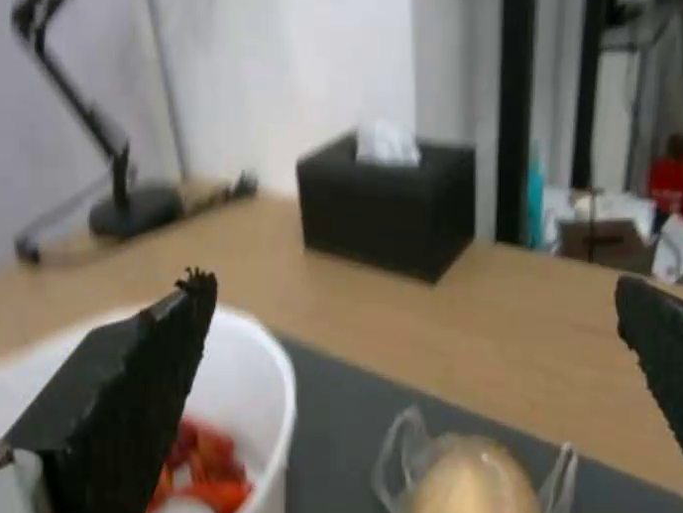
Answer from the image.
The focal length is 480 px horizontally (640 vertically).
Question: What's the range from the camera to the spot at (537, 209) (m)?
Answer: Approximately 0.897 meters.

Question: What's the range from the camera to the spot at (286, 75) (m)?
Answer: Approximately 0.778 meters.

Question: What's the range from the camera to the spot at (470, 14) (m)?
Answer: Approximately 0.735 meters.

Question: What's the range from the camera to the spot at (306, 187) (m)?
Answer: Approximately 0.625 meters.

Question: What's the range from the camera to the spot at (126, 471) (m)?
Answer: Approximately 0.090 meters.

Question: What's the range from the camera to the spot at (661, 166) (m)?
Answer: Approximately 2.135 meters.

